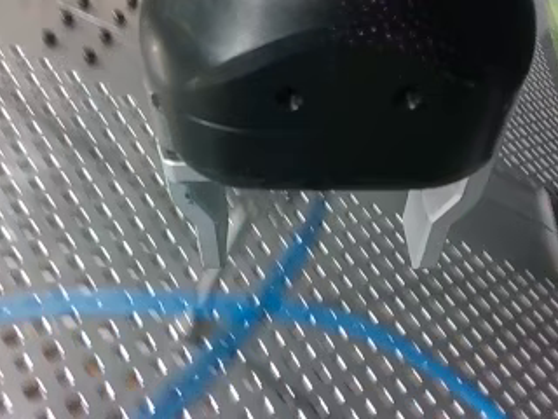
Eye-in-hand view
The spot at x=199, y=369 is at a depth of eleven inches.
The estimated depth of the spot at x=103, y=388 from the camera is ten inches.
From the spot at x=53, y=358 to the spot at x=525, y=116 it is twenty-two inches.
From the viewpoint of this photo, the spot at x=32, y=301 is eleven inches away.
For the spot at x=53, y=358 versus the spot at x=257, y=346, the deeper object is the spot at x=257, y=346.
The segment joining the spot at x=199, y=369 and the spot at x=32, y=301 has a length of four inches.
